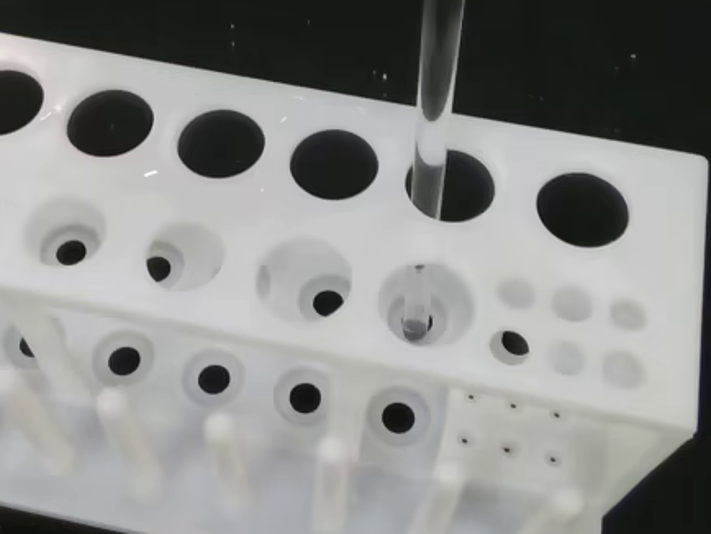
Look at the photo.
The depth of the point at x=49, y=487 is 29 cm.
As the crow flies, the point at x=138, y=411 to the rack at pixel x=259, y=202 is 9 cm.
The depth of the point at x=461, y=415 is 29 cm.
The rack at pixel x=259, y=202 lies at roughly 24 cm from the camera.
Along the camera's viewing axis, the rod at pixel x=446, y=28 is 20 cm out.
